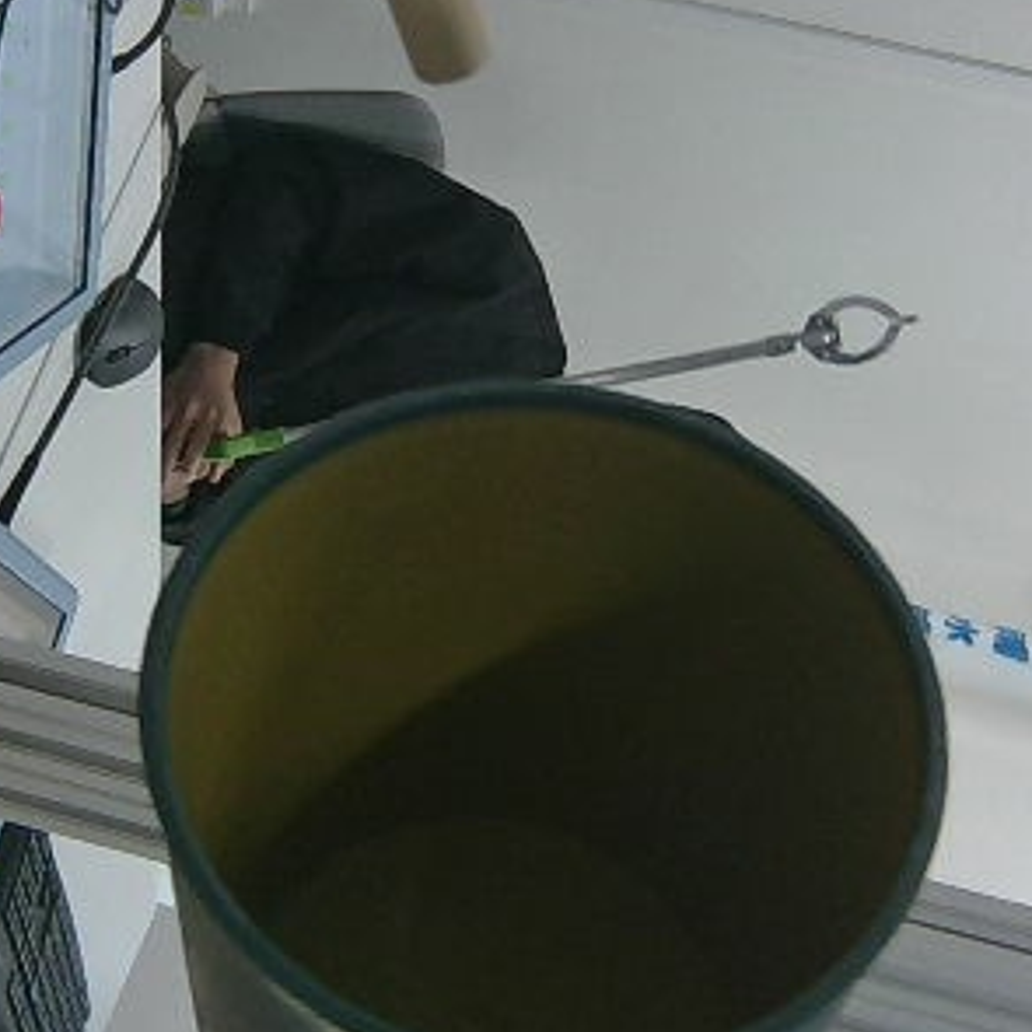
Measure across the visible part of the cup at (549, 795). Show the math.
True size ≈ 7.0 cm
Opposite edges: (155, 795), (942, 795)
Apparent size = 942 - 155 = 787 px
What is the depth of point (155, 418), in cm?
140.1
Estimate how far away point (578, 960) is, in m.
0.204
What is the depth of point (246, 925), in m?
0.132
